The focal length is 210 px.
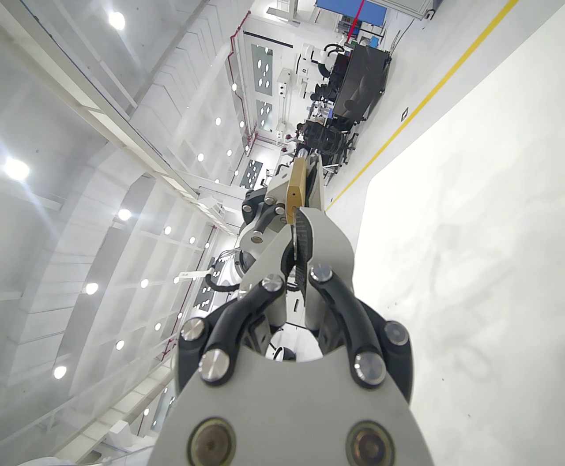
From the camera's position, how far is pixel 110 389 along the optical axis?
4.63m

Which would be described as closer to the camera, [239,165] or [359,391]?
[359,391]

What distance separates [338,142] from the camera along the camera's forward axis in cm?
481.4

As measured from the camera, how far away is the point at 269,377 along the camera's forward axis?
2.55 inches

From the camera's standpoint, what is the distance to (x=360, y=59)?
11.815 ft

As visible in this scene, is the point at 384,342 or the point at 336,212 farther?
the point at 336,212

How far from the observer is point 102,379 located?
436.5 centimetres

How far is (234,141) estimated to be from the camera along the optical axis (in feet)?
24.52

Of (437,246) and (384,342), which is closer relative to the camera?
(384,342)

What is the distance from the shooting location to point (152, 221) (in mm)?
5067

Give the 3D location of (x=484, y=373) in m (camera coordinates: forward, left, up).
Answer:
(0.207, -0.207, -0.170)

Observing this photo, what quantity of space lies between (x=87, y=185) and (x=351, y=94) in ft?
15.98

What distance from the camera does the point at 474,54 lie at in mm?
1468

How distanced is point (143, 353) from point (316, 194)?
7.95 meters

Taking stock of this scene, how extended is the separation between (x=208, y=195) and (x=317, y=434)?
6.11 m

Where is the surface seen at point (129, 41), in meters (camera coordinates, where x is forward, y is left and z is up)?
(3.371, 2.852, 3.052)

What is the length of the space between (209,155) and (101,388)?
6.79 meters

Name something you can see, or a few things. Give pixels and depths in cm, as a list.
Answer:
- padlock [294,189]: 19.7 cm
- thin silver key [294,241]: 13.5 cm
